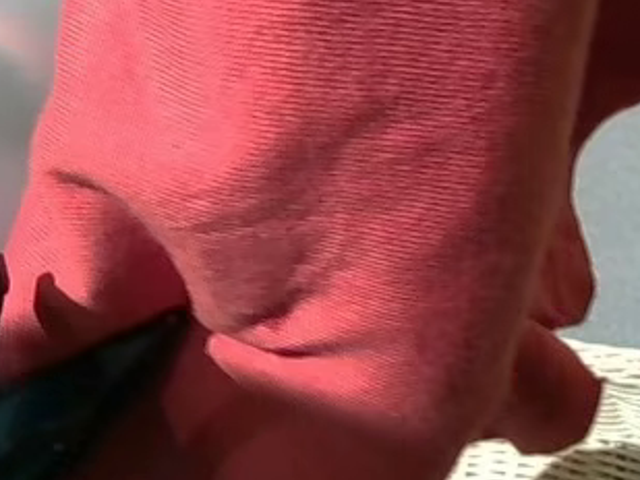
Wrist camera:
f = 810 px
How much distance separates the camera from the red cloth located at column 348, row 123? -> 0.078 m.
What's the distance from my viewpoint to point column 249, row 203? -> 0.082 m.
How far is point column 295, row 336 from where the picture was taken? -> 0.090 m.
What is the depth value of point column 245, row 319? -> 0.092 m.
